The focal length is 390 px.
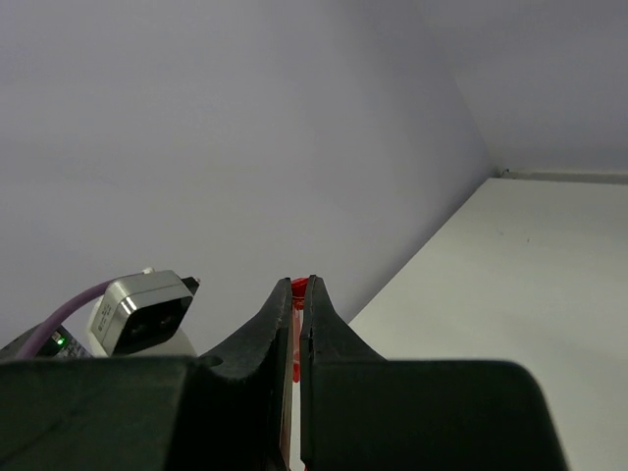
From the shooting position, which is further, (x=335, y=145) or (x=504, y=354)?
(x=335, y=145)

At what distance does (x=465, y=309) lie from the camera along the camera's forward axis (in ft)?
1.815

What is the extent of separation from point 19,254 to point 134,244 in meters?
0.136

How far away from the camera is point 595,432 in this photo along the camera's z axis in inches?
13.87

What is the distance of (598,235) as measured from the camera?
20.14 inches

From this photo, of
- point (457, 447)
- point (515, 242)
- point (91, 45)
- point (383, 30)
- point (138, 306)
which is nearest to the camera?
point (457, 447)

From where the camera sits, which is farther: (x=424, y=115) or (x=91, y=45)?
(x=424, y=115)

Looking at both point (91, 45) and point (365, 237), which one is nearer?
point (91, 45)

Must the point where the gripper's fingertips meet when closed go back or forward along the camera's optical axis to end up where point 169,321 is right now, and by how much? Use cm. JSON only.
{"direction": "forward", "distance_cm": 7.2}

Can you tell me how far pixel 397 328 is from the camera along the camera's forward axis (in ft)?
1.993

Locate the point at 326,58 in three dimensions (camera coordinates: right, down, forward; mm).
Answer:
(16, -284, 609)

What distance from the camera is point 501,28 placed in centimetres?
57.0

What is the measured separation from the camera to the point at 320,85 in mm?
613

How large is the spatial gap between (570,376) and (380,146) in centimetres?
43.5

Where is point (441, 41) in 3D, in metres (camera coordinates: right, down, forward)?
(0.218, -0.342, 0.669)

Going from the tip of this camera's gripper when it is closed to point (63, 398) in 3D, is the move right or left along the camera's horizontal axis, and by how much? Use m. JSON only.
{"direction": "left", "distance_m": 0.016}

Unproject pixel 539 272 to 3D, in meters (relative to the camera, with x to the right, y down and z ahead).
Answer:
(0.304, 0.046, 0.524)

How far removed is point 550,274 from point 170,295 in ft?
1.622

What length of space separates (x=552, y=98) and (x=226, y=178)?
0.512 metres

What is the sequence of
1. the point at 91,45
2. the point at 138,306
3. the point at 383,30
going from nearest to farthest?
the point at 138,306 → the point at 91,45 → the point at 383,30

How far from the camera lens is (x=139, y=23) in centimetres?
50.2

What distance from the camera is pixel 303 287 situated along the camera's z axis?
0.139 meters

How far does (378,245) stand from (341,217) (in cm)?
9.3

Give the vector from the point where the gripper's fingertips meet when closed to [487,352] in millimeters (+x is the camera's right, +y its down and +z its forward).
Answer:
(218, 123, 330)

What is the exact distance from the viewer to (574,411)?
37.5 centimetres

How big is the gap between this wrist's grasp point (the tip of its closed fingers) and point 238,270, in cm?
48.0

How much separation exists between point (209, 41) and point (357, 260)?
41.6cm
